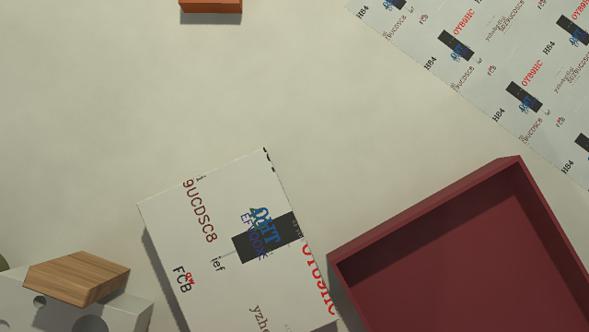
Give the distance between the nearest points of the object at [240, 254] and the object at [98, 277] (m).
roughly 0.03 m
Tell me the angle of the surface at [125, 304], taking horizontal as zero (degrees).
roughly 90°
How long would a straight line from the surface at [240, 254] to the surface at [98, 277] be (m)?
roughly 0.08 m
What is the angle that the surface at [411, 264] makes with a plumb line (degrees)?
roughly 90°
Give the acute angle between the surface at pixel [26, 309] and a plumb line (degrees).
roughly 90°
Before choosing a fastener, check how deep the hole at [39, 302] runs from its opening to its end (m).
roughly 0.01 m
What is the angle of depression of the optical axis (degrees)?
roughly 87°
